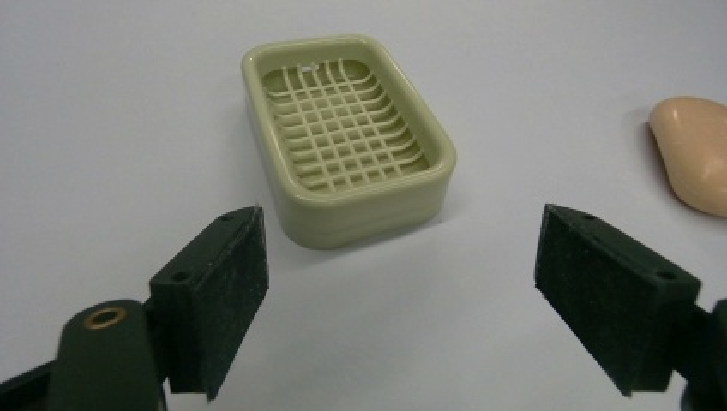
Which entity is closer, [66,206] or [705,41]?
[66,206]

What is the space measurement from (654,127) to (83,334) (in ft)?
0.97

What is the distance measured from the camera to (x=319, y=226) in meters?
0.16

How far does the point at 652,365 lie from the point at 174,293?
0.09 m

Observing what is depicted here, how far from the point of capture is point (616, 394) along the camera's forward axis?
0.483ft

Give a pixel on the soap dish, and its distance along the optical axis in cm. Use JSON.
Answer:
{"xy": [347, 134], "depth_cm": 20.1}

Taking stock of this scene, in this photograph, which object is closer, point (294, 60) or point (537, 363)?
point (537, 363)

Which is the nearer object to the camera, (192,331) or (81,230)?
(192,331)

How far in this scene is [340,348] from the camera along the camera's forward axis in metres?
0.15

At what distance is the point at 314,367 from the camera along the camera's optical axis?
5.71 inches

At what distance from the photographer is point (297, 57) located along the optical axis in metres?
0.22

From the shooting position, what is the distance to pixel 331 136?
0.20 meters

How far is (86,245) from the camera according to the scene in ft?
0.55

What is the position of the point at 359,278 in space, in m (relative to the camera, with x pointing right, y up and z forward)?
(-0.002, -0.033, 0.169)

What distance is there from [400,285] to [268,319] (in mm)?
59

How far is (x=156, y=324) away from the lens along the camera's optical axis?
2.58 inches

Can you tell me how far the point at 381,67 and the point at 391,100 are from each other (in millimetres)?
23

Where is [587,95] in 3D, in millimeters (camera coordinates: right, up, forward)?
(161, 80, 266)
